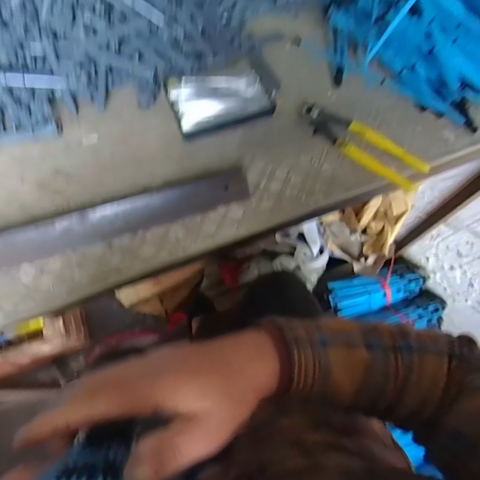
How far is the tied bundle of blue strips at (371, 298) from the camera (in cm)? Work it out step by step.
Edge pixels: (329, 302), (425, 280)
Actual size parallel to the image plane ≈ 28.1 cm
Size in the image = √((425 - 329)² + (302 - 280)²) = 98 px
Focal length ≈ 330 px
Distance from the camera = focal length × actual size / size in the image = 330 × 28.1 / 98 = 94.6 cm
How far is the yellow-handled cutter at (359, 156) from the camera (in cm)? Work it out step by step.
Edge pixels: (303, 104), (425, 174)
Actual size parallel to the image plane ≈ 17.5 cm
Size in the image = √((425 - 303)² + (174 - 104)²) = 141 px
Distance from the camera = focal length × actual size / size in the image = 330 × 17.5 / 141 = 41.0 cm
